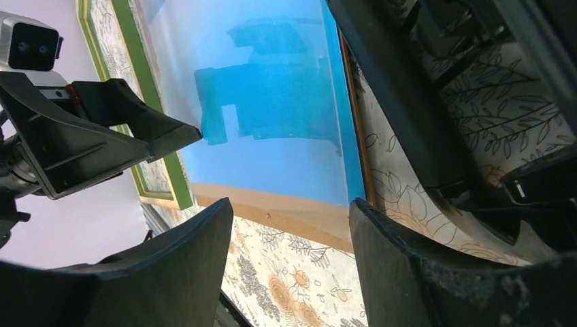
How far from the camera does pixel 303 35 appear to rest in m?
0.161

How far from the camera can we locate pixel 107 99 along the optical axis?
314 millimetres

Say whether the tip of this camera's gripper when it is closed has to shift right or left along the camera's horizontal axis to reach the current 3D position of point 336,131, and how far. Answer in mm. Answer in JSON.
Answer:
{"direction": "right", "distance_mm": 26}

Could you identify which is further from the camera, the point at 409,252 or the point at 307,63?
the point at 307,63

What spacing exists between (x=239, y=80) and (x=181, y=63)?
4.43 inches

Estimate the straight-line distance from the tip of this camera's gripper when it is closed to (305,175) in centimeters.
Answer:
5.0

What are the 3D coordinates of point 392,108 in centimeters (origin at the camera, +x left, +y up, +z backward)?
(-3.9, 2.2, -11.3)

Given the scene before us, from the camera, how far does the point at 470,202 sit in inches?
3.64

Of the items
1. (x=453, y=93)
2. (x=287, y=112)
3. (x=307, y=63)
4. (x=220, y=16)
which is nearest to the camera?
(x=453, y=93)

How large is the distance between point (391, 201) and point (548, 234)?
3.33 inches

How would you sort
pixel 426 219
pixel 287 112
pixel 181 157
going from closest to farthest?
pixel 426 219, pixel 287 112, pixel 181 157

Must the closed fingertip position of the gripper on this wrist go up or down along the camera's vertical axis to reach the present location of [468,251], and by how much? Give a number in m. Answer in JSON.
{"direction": "down", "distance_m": 0.019}

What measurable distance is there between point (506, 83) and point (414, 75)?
0.031m

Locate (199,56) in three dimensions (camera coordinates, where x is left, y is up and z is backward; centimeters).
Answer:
(8.3, 10.0, -26.6)

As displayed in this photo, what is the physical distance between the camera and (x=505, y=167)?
0.352ft

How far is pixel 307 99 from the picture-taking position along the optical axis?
176 mm

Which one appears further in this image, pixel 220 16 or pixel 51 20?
pixel 51 20

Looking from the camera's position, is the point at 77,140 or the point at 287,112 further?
the point at 77,140

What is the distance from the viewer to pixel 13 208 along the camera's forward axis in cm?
30.1

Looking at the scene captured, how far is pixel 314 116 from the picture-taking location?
0.574 feet

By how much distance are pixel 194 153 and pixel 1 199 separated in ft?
0.631

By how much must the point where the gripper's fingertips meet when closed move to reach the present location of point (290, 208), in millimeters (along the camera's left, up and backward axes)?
(-1, -13, -72)

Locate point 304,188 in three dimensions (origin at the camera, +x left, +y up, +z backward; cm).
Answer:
(-0.9, -1.5, -20.1)

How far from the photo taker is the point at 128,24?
39.6 centimetres

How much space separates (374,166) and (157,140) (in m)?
0.256

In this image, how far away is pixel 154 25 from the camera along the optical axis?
32.9 centimetres

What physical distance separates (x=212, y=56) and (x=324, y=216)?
6.44 inches
